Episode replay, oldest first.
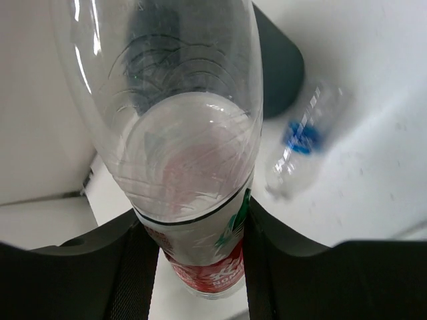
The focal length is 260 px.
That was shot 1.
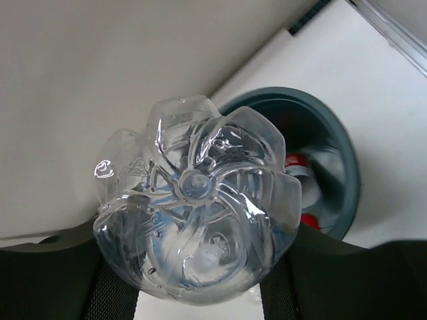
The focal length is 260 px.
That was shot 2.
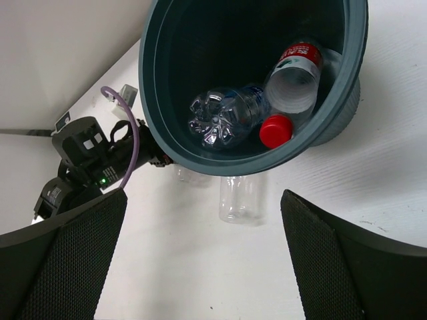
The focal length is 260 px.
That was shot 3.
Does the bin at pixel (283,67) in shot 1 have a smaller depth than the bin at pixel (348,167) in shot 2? no
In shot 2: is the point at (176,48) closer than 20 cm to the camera no
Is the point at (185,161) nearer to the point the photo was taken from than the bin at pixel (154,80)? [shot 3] yes
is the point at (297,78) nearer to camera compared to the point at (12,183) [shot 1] yes
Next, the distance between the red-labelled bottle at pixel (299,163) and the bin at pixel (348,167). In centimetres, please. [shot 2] roughly 17.9 cm
